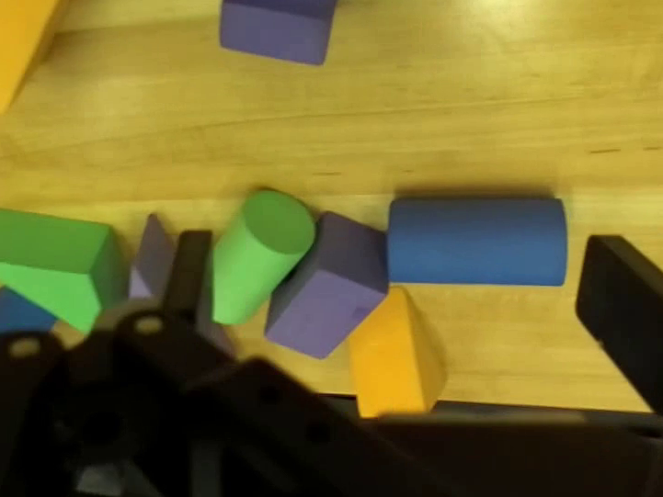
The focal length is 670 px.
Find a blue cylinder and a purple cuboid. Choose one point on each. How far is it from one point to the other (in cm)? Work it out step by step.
Blue cylinder: at (464, 240), depth ≈ 30.3 cm
Purple cuboid: at (330, 295), depth ≈ 33.2 cm
Gap in the image plane ≈ 6.5 cm
Depth gap = 33.2 - 30.3 = 2.9 cm
Straight-line distance = √(gap in the image plane² + depth gap²) = √(6.5² + 2.9²) = 7.1 cm
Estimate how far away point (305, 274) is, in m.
0.332
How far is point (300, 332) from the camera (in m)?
0.355
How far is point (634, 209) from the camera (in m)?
0.312
